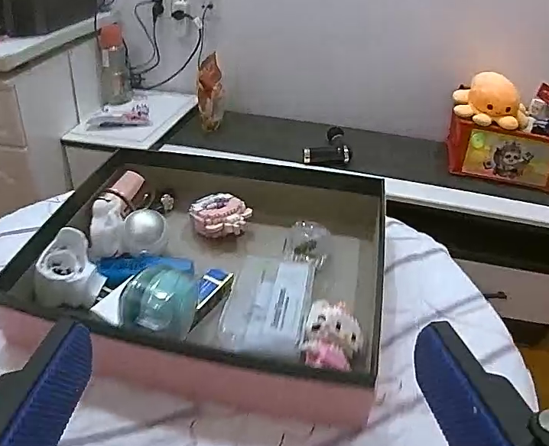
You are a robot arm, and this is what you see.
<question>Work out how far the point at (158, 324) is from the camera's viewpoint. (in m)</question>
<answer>About 0.29 m.</answer>
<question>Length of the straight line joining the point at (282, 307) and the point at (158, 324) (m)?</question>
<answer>Around 0.09 m.</answer>
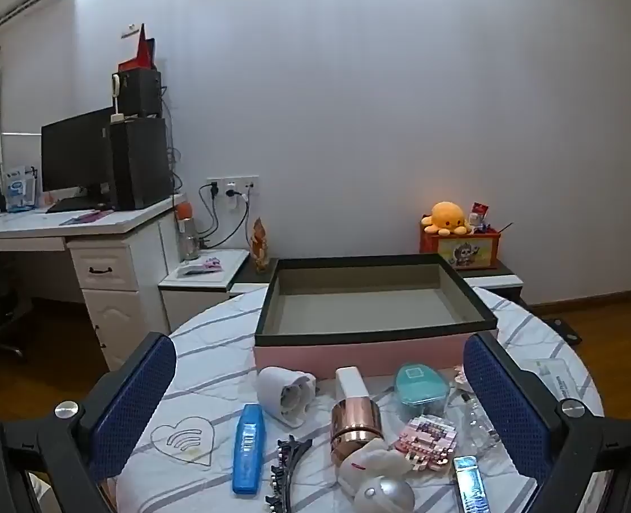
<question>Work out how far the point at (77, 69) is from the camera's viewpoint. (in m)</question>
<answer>About 1.38 m.</answer>
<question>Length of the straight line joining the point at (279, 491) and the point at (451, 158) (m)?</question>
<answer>Around 1.53 m.</answer>
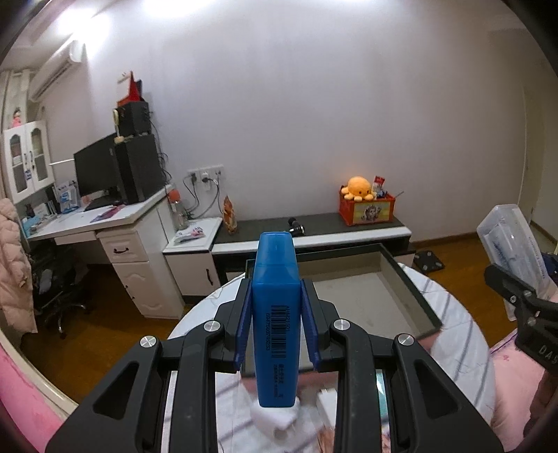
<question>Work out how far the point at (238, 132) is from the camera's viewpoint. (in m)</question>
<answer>About 1.21 m.</answer>
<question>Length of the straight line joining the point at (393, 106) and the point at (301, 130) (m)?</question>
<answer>Around 0.69 m.</answer>
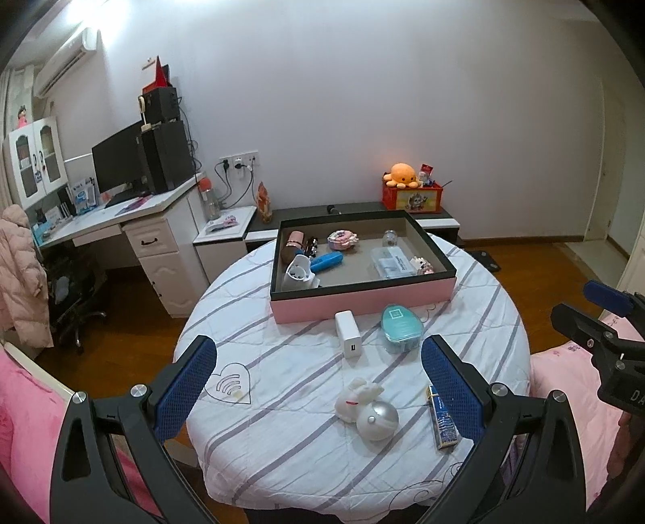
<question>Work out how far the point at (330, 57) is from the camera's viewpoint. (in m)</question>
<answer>About 1.01 m.</answer>
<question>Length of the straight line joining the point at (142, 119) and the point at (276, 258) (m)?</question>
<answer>Around 1.24 m.</answer>
